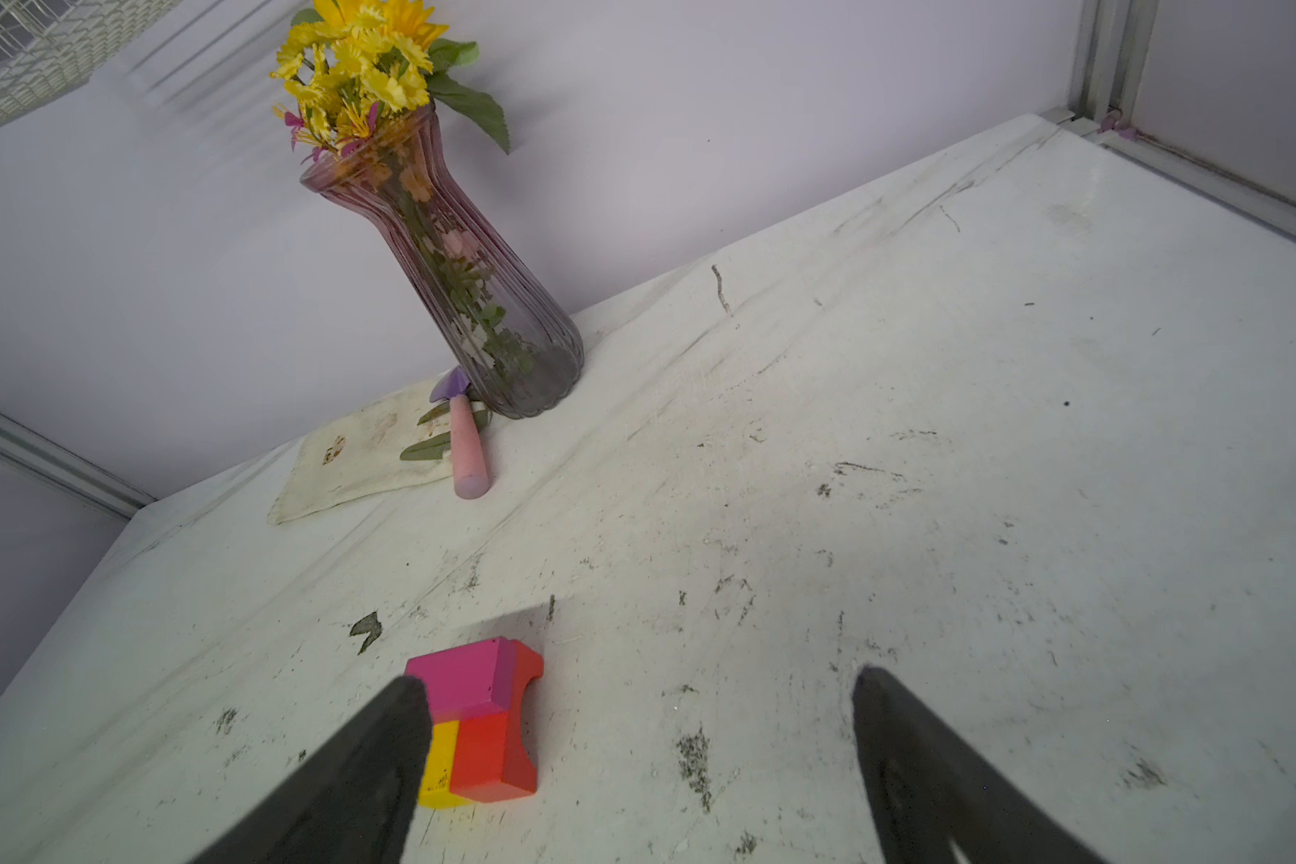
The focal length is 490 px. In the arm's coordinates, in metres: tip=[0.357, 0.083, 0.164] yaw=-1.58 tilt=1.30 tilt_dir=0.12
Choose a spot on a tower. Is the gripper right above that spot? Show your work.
Tower: pixel (485, 719)
Where the gripper would land: (791, 824)
Error right in the image ≈ -0.130 m
Error up in the image ≈ 0.043 m
Image right, in the arm's axes = (cos(yaw), sin(yaw)) = (cos(-1.58), sin(-1.58)) = (-0.009, -1.000)
Image up, in the arm's axes = (-sin(yaw), cos(yaw)) = (1.000, -0.009)
Move = error right * image right + error up * image up = -0.130 * (-0.009, -1.000) + 0.043 * (1.000, -0.009) = (0.044, 0.130) m
Target = tip + move = (0.357, 0.083) + (0.044, 0.130) = (0.401, 0.213) m
Length of the move = sqrt(0.044^2 + 0.130^2) = 0.137 m
Lined up (within 0.02 m)? 0.137 >= 0.02, so no
